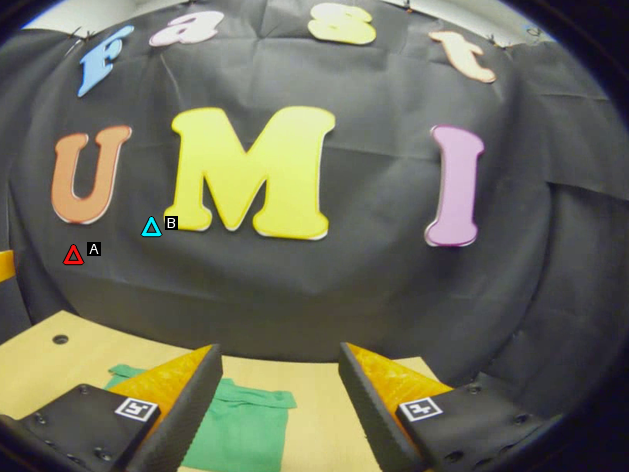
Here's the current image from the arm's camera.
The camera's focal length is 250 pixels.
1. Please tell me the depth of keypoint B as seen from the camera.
18 inches
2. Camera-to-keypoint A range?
17 inches
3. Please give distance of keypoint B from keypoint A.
12 inches
